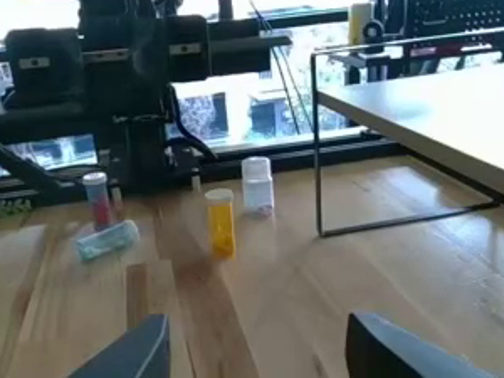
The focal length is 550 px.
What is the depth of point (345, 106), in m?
0.442
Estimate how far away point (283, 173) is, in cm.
74.7
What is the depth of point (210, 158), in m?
0.751
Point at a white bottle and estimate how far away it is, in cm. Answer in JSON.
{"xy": [259, 200], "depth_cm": 62.0}
